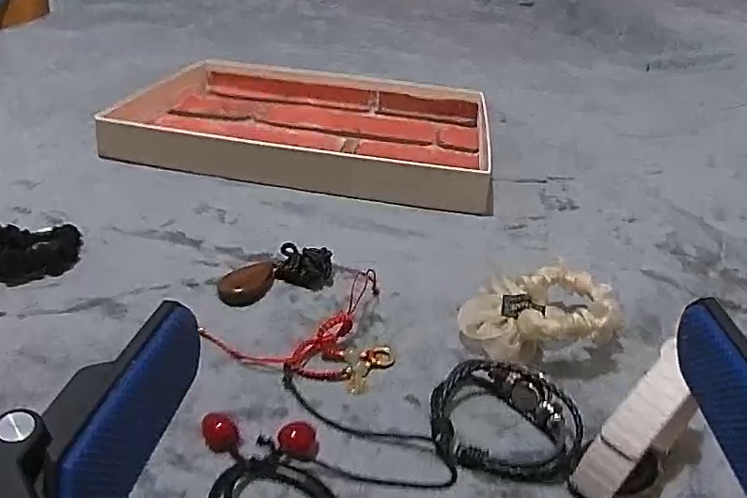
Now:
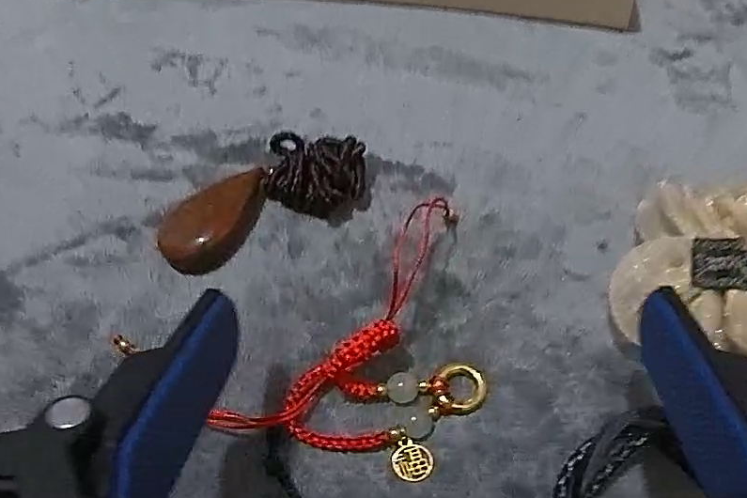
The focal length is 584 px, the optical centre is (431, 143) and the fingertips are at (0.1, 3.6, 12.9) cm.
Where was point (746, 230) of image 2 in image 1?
[533, 291]
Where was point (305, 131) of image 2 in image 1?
[298, 244]
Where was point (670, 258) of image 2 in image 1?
[490, 304]
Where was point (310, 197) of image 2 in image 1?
[303, 274]
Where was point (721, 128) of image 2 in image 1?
[536, 260]
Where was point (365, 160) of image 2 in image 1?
[330, 261]
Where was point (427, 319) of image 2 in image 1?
[364, 330]
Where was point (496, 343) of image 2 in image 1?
[400, 341]
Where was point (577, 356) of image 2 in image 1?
[443, 348]
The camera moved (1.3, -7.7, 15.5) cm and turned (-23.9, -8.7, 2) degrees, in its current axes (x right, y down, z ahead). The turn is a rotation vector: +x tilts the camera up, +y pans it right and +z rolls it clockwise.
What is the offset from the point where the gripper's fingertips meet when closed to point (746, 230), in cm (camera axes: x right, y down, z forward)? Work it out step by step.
Match in image 1: (533, 291)
Lens distortion: large, but it has little effect on this depth
Corrected for the turn = (533, 291) rotated by (23.9, 8.7, -2) degrees = (627, 39)
Parallax in y = 39 - 230 = -191 px
Pixels from centre = 39 - 143 = -104 px
Depth = (focal length * move down - pixels from centre * move ahead) / parallax = (584 * (-7.7) - (-104) * 15.5) / (-191) = (-4496.8 - (-1612)) / (-191) = -2884.8 / (-191) = 15.1 cm
Right of the camera: about 9.2 cm
Down from the camera: about 2.5 cm
Offset = (right, down, depth) - fingertips = (9.2, 2.5, 15.1) - (0.1, 3.6, 12.9) = (9.1, -1.1, 2.2) cm
Would closing now pinch that exact spot? no
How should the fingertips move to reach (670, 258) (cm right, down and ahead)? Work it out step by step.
Match in image 1: (490, 304)
Lens distortion: large, but it has little effect on this depth
Corrected for the turn = (490, 304) rotated by (23.9, 8.7, -2) degrees = (582, 53)
Parallax in y = 53 - 258 = -205 px
Pixels from centre = 53 - 143 = -90 px
Depth = (focal length * move down - pixels from centre * move ahead) / parallax = (584 * (-7.7) - (-90) * 15.5) / (-205) = (-4496.8 - (-1395)) / (-205) = -3101.8 / (-205) = 15.1 cm
Right of the camera: about 6.7 cm
Down from the camera: about 3.2 cm
Offset = (right, down, depth) - fingertips = (6.7, 3.2, 15.1) - (0.1, 3.6, 12.9) = (6.6, -0.4, 2.2) cm
Would closing now pinch that exact spot? no
